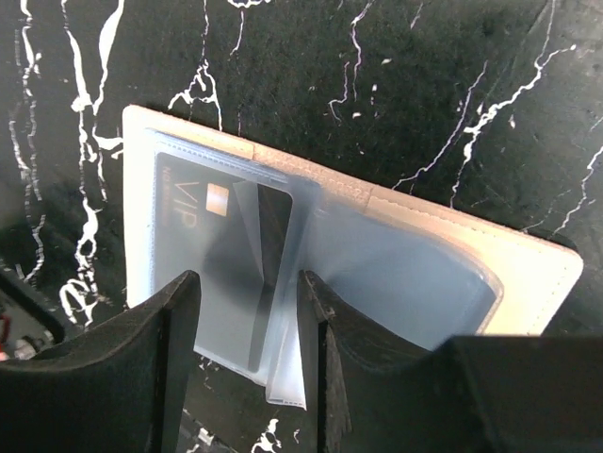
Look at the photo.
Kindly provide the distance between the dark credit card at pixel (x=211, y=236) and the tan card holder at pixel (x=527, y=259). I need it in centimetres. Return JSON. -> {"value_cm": 10.6}
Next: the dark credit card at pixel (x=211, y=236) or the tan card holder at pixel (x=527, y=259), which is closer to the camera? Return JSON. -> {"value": "tan card holder"}
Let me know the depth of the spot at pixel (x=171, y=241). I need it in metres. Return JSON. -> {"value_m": 0.169}
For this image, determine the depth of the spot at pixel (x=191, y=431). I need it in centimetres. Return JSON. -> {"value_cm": 23.3}
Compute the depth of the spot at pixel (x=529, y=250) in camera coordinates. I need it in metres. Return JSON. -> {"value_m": 0.118}
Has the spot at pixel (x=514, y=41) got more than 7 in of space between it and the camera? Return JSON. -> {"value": false}
